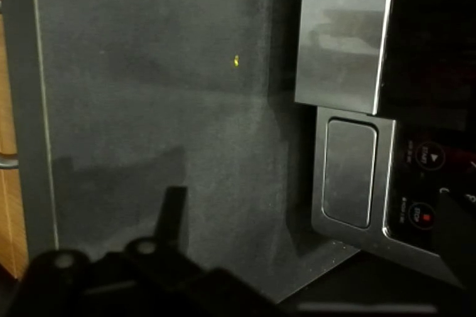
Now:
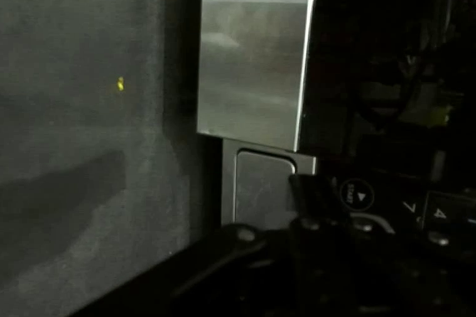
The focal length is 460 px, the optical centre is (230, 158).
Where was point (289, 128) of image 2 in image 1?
[369, 94]
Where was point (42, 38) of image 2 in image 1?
[184, 24]
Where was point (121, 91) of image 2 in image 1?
[236, 66]
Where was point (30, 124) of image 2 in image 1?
[173, 86]
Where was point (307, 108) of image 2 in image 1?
[385, 78]
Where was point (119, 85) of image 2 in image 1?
[235, 62]
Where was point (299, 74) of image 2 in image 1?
[378, 50]
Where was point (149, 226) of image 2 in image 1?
[253, 178]
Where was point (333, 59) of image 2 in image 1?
[407, 38]
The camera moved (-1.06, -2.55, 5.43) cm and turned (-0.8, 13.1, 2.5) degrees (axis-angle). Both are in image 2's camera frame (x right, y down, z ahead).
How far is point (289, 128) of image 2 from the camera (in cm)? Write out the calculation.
In image 1: (369, 94)
Lens distortion: small
Corrected for the turn = (369, 94) rotated by (0.8, -13.1, -2.5) degrees = (257, 87)
Disparity in y = 87 - 128 = -41 px
Pixels from centre = 87 - 158 = -71 px
Depth = (focal length * move down - pixels from centre * move ahead) / disparity = (460 * (-2.55) - (-71) * 5.43) / (-41) = (-1173 - (-385.53)) / (-41) = -787.47 / (-41) = 19.2 cm
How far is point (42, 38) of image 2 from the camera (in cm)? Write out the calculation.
In image 1: (184, 24)
Lens distortion: small
Corrected for the turn = (184, 24) rotated by (0.8, -13.1, -2.5) degrees = (66, 14)
Disparity in x = 66 - 42 = 24 px
Pixels from centre = 66 - 230 = -164 px
Depth = (focal length * move right - pixels from centre * move ahead) / disparity = (460 * (-1.06) - (-164) * 5.43) / 24 = (-487.6 - (-890.52)) / 24 = 402.92 / 24 = 16.8 cm
